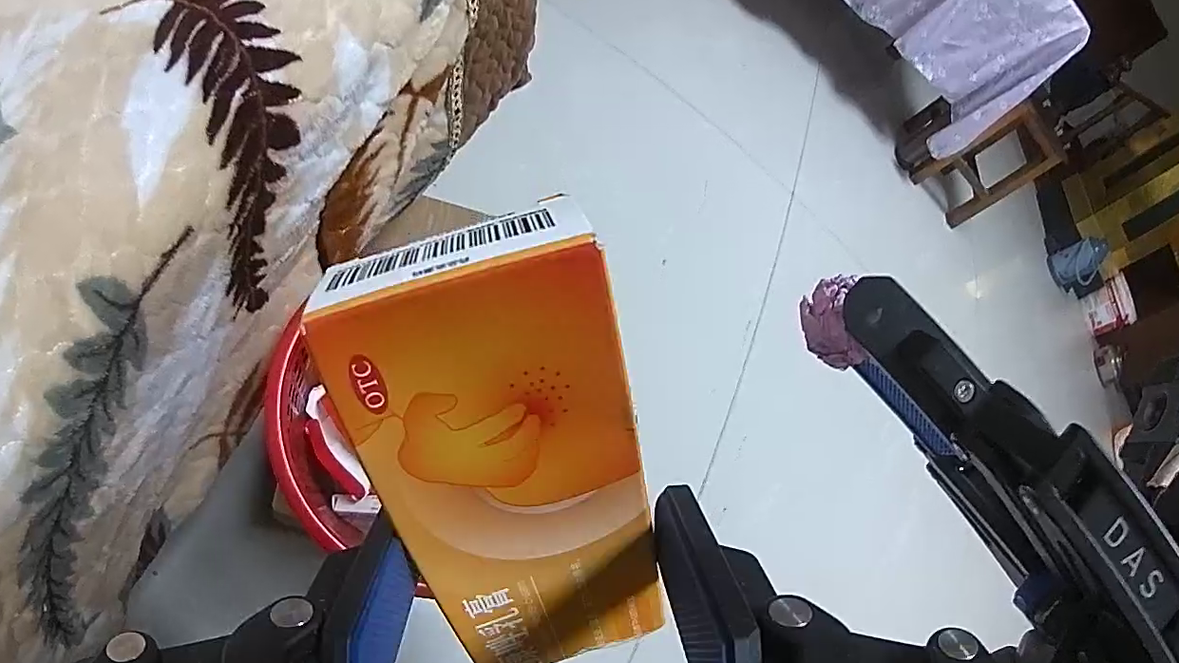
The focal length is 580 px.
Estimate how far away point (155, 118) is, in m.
0.201
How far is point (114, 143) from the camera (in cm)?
18.9
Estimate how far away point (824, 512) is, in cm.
84.5
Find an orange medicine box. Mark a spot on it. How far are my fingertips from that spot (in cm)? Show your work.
Where the fingertips would meet: pixel (540, 497), depth ~ 13.1 cm
Orange medicine box: pixel (468, 356), depth ~ 8.4 cm
Forward = object depth - fingertip depth = 8.4 - 13.1 = -4.7 cm
Right of the fingertips ~ -1.0 cm
Down from the fingertips ~ -3.3 cm
Straight-line distance = sqrt(forward**2 + right**2 + down**2) = sqrt((-4.7)**2 + (-1.0)**2 + (-3.3)**2) = 5.8 cm
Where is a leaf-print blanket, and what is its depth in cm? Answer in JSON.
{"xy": [94, 61], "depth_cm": 18.6}
